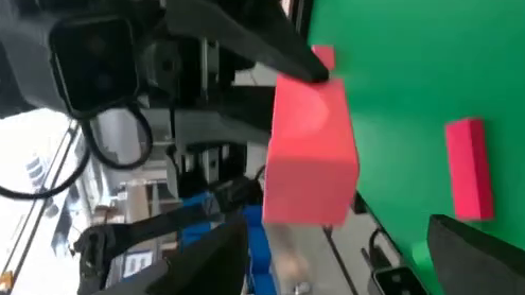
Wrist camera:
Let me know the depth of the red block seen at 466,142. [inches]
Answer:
The range from the camera to the red block seen at 466,142 is 10.0 in.
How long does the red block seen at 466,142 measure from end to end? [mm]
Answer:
Along its longest axis, the red block seen at 466,142 measures 74 mm.
